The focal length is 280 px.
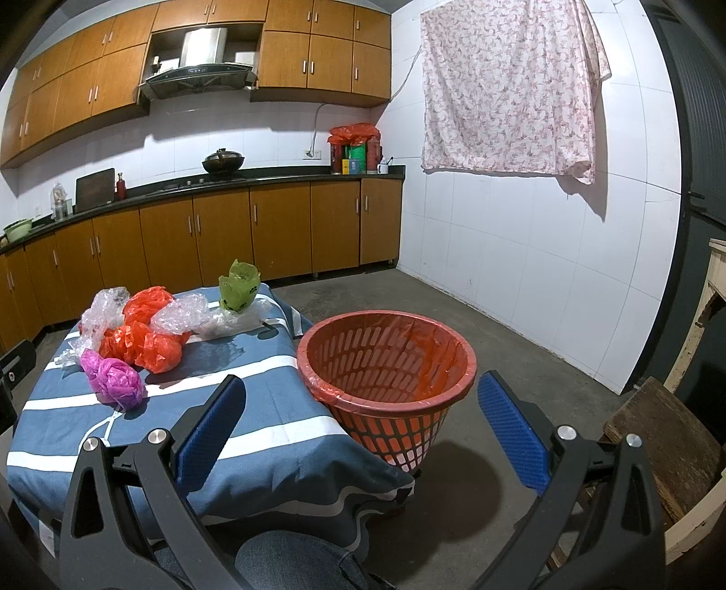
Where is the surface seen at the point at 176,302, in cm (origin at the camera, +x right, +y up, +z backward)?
(-26.1, -1.0, -32.9)

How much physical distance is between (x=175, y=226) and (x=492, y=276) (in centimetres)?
194.0

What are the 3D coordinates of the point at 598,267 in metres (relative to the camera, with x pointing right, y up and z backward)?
(1.034, 0.126, -0.905)

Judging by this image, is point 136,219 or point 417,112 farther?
point 417,112

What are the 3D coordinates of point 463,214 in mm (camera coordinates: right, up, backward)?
(618, 498, -1599)

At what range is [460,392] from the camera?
13.12 inches

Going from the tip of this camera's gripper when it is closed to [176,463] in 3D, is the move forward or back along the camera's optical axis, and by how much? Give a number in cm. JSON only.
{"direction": "back", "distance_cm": 7.4}

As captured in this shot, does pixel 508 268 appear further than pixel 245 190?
No

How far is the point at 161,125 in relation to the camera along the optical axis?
146.2 centimetres

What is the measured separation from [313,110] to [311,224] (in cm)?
113.6

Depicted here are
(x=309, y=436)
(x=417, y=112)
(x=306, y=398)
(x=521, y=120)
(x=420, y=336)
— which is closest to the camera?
(x=309, y=436)

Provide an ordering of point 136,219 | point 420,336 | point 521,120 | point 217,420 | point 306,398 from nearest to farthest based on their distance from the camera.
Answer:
point 217,420 → point 306,398 → point 420,336 → point 521,120 → point 136,219

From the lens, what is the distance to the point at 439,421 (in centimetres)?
38.6

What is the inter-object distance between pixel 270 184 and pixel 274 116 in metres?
0.834

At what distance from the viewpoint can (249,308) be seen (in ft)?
1.528

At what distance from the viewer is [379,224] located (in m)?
2.109

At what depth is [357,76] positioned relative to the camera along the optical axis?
1727mm

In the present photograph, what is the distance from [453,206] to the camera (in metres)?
1.656

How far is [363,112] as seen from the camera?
7.286ft

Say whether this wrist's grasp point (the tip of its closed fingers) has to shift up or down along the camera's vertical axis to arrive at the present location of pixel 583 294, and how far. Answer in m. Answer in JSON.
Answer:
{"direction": "up", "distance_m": 0.043}

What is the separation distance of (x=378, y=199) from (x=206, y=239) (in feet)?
4.130

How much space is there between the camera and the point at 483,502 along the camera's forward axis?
547 mm

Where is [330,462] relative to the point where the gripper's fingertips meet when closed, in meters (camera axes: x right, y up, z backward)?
(-0.036, -0.138, -0.125)

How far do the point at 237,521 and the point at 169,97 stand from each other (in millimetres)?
2560

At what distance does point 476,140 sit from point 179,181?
2.138 metres

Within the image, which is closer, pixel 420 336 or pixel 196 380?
pixel 196 380

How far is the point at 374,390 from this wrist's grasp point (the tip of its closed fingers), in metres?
0.490
